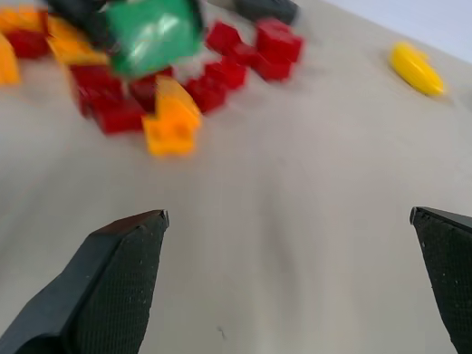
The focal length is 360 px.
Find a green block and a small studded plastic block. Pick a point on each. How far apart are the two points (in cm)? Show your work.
Green block: pixel (156, 29), depth ≈ 22.1 cm
Small studded plastic block: pixel (222, 37), depth ≈ 40.2 cm
Offset across the image ≈ 7.8 cm
Depth offset = 40.2 − 22.1 = 18.1 cm
Distance = √(offset across the image² + depth offset²) = √(7.8² + 18.1²) = 19.7 cm
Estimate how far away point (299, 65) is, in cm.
44.3
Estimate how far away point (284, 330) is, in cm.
17.2
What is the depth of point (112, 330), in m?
0.067
